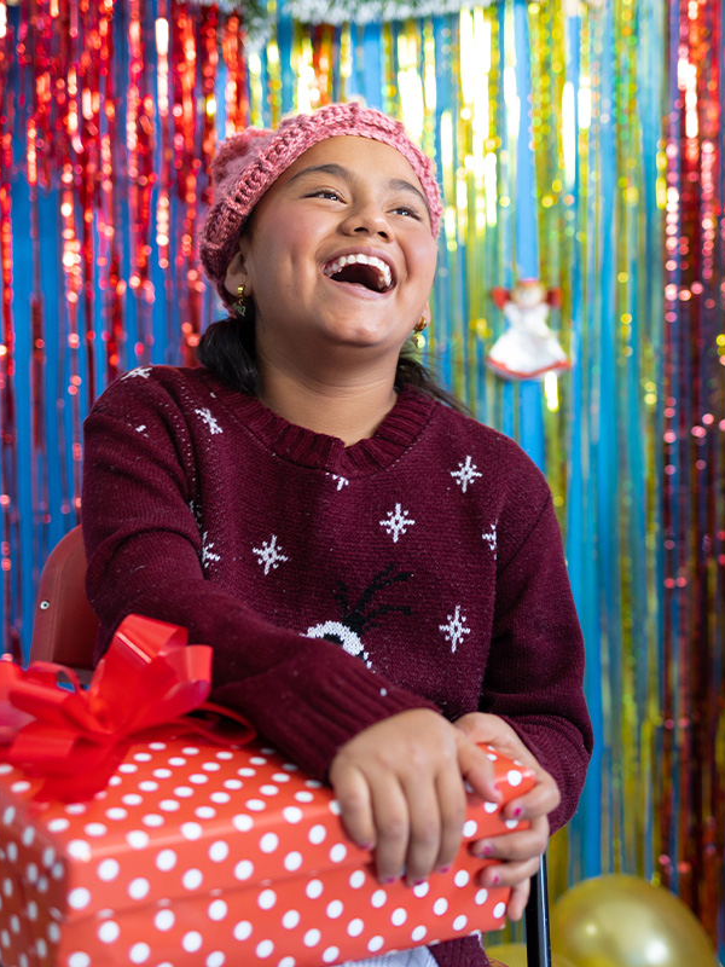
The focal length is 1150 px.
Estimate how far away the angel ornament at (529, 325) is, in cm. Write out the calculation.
Opposite edges: (527, 279), (527, 379)
Real span ≈ 22.3 cm
Span in the image = 379 - 279 = 100 px
Distance = focal length × real span / span in the image = 1150 × 22.3 / 100 = 256.4 cm
